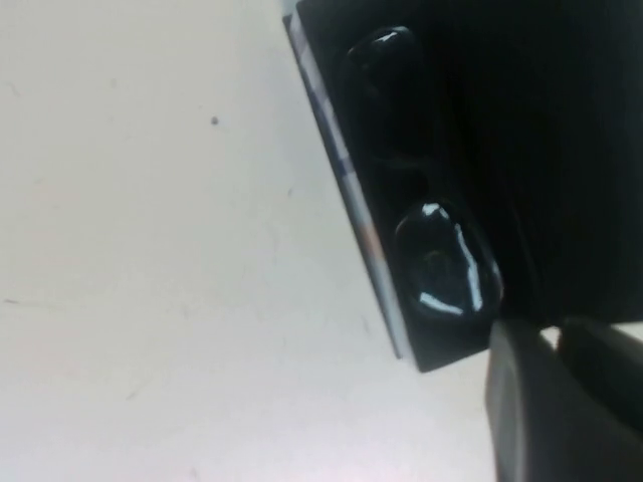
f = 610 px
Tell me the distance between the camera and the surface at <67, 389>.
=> 280 mm
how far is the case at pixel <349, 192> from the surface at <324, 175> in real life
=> 15 mm
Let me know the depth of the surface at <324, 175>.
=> 285 mm
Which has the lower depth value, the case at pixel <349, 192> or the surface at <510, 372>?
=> the surface at <510, 372>
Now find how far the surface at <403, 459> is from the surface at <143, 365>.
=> 133 mm
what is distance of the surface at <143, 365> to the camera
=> 284 mm
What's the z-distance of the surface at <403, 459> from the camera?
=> 299 mm
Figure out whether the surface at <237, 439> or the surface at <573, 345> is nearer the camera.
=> the surface at <573, 345>
